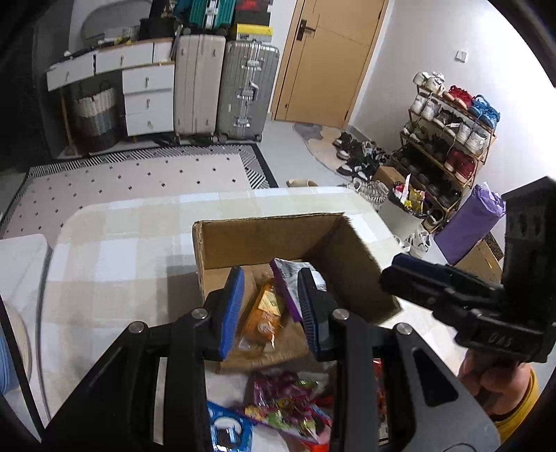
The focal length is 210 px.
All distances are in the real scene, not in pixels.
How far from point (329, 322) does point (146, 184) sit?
1.53m

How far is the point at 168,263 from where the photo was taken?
0.34m

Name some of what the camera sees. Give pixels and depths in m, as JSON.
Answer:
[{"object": "table", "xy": [122, 264], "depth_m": 0.308}, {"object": "open cardboard box", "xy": [264, 223], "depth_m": 0.314}, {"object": "shoe rack", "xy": [448, 139], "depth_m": 1.399}]

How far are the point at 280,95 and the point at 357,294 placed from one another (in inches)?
104.13

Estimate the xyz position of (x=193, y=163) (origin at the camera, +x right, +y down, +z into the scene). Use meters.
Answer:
(-0.645, -0.441, 1.511)

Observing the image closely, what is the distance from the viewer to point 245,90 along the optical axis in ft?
5.01

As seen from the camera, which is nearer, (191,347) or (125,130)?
(191,347)

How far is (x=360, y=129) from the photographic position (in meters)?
2.82

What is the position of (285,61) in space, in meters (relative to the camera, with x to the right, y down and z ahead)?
(0.108, -1.888, 2.019)

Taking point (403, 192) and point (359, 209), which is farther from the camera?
point (403, 192)

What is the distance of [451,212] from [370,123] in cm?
175.2

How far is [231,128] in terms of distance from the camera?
177.2 centimetres

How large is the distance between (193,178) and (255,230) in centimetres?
124.0

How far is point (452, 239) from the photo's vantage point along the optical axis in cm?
139.9

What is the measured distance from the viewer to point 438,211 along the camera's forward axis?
1.57m

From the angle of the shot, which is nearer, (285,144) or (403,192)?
(403,192)

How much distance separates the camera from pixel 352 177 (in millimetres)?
1799

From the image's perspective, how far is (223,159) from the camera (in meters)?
1.61
